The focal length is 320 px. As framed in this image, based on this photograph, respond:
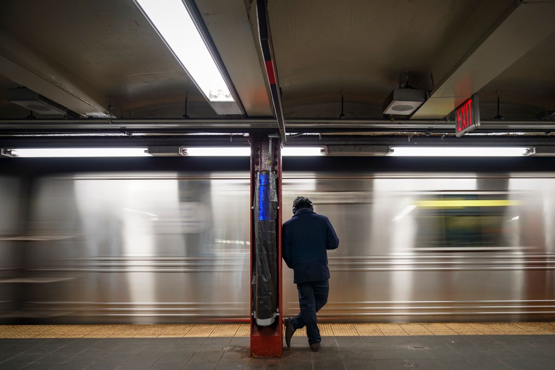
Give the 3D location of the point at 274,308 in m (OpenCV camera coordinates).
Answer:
(-0.04, 1.38, 3.60)

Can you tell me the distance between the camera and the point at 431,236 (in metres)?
4.82

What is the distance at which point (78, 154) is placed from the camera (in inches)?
177

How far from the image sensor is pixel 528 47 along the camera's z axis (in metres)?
2.39

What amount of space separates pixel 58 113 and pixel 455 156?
5.41 meters

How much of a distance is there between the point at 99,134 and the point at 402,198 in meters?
4.39

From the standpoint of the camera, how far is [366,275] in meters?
4.78

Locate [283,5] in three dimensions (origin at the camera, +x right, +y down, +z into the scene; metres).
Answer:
(0.04, -1.39, 2.51)

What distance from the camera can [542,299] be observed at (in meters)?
4.84

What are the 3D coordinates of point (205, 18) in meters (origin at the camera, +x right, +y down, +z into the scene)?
(-0.45, -1.05, 2.03)

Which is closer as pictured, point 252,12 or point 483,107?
point 252,12

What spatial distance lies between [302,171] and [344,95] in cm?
129

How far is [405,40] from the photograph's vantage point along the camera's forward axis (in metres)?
2.92

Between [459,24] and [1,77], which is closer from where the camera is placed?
[459,24]

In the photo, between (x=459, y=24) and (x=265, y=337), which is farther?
(x=265, y=337)

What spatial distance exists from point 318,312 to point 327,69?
336cm

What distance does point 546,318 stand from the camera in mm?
4828

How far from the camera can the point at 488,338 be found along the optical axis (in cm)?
407

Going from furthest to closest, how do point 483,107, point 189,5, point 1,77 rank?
point 483,107 > point 1,77 > point 189,5

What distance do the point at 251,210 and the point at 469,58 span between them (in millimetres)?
2522

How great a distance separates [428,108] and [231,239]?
3121mm

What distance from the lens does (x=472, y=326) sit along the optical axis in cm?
459

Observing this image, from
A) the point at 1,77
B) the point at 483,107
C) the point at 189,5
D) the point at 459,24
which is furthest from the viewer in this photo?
the point at 483,107
